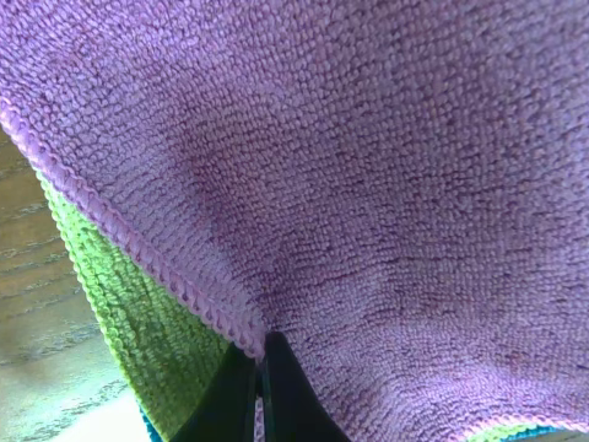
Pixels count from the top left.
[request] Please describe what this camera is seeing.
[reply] A purple terry-like cloth fills most of the view, with a green cloth showing beneath it and a bit of blue below that. They lie on a brown wood-grained surface, and the dark gripper fingers at the bottom meet at the edge of the purple cloth.
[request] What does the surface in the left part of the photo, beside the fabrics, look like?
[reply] It is brown with darker streaks like wood grain.
[request] I'd like to know the distance between the green cloth near (141, 321) and the spot at (481, 74). Measure in cm.
[reply] 8.5 cm
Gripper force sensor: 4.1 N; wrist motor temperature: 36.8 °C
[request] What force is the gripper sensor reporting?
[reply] The gripper force sensor reports 4.1 N.
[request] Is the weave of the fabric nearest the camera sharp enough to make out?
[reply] Yes, the small loops of the fabric are clearly visible across much of it.
[request] Estimate depth: the green cloth near (141, 321). Measure in cm.
[reply] 9.3 cm or so.
